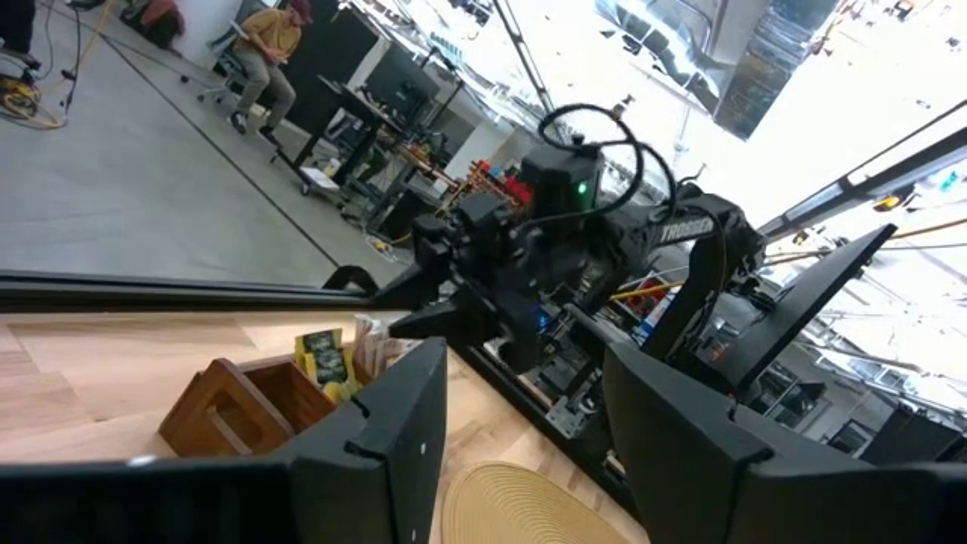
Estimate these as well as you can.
Would cropping away the left half of this picture keep the part of the tray at column 248, row 407 in view?
Answer:
no
To slide the tray at column 248, row 407 toward the centre of the photo, which side of it should you push on, right or left?
Answer:
left
To spot the sachet at column 322, row 360 near the end of an edge-to-edge sweep of the photo, should the sweep begin at the right or left edge?
Answer:
right
